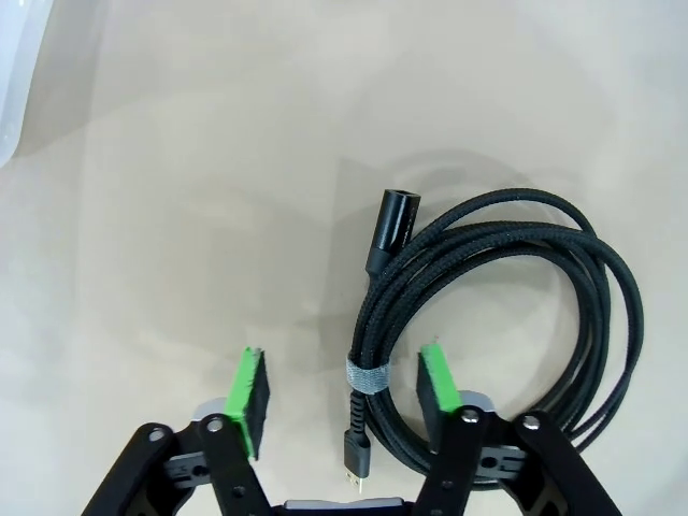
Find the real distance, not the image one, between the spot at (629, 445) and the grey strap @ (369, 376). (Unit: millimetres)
198 mm
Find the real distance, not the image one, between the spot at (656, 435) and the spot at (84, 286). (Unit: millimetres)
356 mm
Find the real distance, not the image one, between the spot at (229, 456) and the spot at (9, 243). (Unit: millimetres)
170 mm
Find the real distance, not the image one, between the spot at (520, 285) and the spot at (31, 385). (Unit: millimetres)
269 mm
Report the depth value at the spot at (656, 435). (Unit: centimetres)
18.5 cm
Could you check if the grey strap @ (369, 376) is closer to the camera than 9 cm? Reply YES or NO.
NO
